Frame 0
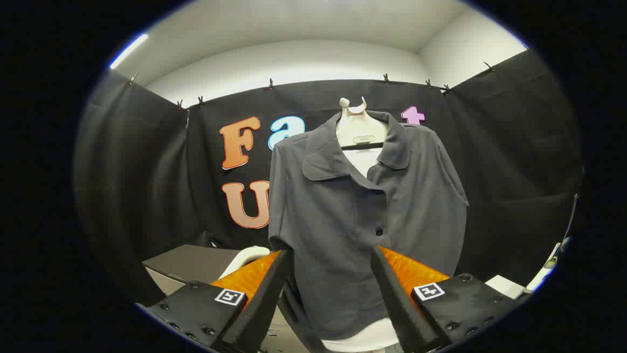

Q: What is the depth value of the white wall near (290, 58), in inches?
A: 46.4in
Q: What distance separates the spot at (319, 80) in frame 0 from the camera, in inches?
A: 40.9in
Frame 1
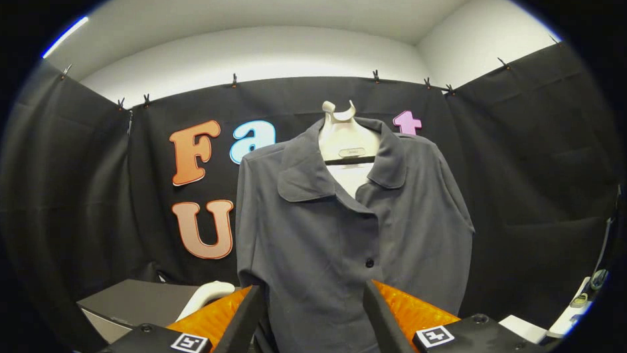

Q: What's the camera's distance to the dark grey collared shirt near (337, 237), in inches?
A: 12.9in
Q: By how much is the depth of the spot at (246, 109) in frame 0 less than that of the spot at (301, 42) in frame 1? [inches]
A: 11.8in
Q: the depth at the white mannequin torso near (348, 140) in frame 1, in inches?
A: 15.6in
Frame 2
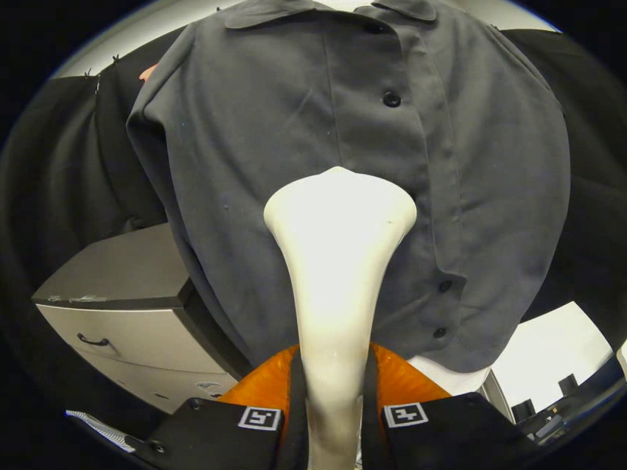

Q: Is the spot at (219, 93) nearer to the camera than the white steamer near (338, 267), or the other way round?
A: the white steamer near (338, 267)
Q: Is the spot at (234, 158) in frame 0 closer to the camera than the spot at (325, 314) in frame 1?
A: no
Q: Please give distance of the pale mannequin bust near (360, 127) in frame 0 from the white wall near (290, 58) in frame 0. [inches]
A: 54.0in
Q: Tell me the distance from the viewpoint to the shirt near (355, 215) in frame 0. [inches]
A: 12.5in
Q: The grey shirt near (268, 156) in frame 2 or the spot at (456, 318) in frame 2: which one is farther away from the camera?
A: the spot at (456, 318) in frame 2
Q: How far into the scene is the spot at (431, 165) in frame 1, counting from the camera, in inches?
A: 15.2in
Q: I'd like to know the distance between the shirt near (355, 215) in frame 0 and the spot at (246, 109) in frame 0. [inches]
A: 42.1in
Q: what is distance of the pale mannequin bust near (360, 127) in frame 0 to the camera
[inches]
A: 14.6in
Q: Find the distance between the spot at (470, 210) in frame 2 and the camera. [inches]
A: 7.4in
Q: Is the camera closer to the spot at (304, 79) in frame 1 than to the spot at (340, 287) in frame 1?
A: no
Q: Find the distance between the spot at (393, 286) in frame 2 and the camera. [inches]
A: 8.6in
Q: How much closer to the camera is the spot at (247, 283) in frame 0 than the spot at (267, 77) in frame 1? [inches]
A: 44.0in
